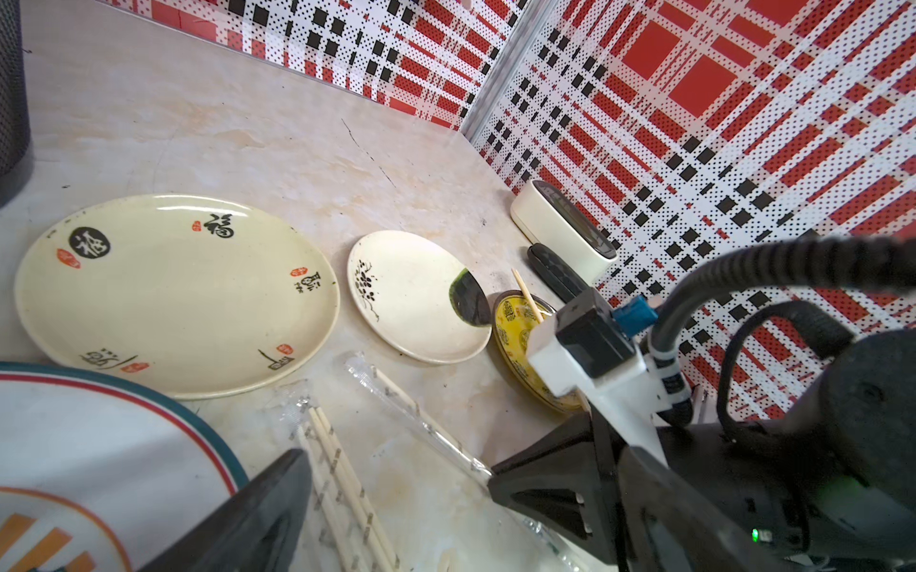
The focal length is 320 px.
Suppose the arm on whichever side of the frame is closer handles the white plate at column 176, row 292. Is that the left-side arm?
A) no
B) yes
B) yes

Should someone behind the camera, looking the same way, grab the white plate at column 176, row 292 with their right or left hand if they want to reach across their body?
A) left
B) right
B) right

